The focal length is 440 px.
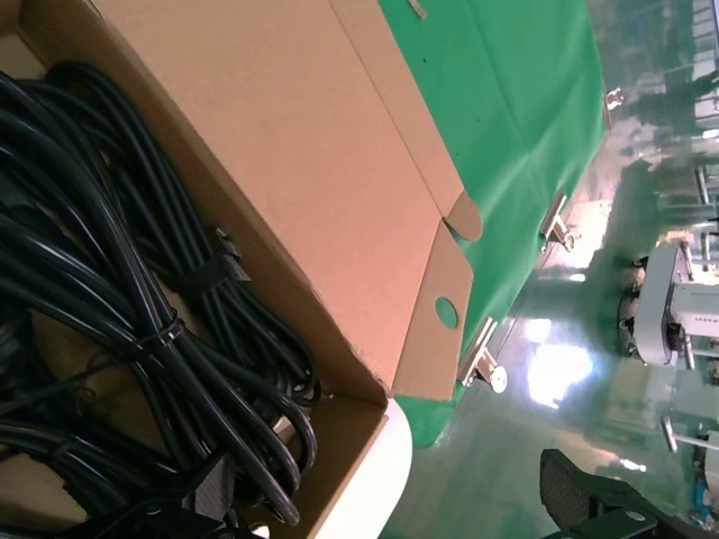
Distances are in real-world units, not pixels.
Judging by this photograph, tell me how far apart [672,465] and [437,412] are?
449.9 centimetres

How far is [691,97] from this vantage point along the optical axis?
447.9 centimetres

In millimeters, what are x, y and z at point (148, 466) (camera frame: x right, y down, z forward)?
(-91, 83, 186)

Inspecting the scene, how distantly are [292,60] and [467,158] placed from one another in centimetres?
21.9

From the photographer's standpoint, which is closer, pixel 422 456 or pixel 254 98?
pixel 254 98

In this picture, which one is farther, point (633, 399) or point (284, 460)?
point (633, 399)

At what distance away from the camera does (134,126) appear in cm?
17.0

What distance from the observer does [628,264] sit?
11.053 ft

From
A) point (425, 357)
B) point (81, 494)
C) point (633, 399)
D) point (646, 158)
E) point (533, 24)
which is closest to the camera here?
point (81, 494)

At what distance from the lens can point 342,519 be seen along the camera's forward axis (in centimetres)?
25.6

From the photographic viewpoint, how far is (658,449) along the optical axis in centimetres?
358.9

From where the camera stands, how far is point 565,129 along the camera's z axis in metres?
0.55

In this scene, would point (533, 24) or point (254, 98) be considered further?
point (533, 24)

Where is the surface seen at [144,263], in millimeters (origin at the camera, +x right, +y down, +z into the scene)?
(-81, -3, 164)

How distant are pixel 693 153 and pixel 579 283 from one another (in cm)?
322.6

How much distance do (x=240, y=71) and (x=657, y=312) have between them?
145.76 inches

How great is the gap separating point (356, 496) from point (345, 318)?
0.404ft

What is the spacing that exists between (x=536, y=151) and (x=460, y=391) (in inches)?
11.15

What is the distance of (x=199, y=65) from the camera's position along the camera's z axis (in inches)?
7.07

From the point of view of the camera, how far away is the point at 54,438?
16.1cm

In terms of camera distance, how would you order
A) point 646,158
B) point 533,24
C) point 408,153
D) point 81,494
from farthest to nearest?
point 646,158, point 533,24, point 408,153, point 81,494

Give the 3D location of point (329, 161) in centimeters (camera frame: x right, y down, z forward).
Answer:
(-1.8, -6.2, 24.6)

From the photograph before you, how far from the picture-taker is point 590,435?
2845 millimetres
